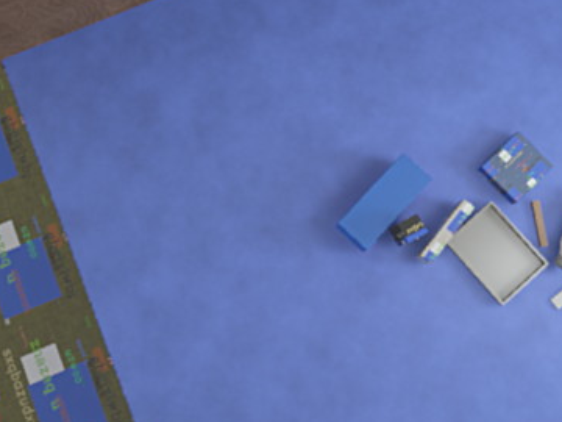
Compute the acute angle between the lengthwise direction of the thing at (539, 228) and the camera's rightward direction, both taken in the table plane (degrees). 82
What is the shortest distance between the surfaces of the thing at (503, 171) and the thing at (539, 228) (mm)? 17
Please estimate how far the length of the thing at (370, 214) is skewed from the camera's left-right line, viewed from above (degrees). 46
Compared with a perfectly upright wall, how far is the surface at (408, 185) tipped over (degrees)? 90
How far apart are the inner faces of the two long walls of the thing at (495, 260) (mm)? 85
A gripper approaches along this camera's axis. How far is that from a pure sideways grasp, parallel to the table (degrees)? 84
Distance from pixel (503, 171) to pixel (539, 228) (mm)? 102
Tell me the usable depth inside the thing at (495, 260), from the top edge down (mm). 13
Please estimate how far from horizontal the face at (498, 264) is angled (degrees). 0
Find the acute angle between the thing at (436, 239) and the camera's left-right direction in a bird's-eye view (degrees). 51
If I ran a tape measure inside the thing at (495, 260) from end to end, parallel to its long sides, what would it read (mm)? 114
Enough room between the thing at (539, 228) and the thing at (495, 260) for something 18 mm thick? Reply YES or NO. NO
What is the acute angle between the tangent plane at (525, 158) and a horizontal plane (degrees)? 0
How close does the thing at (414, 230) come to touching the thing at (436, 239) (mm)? 16
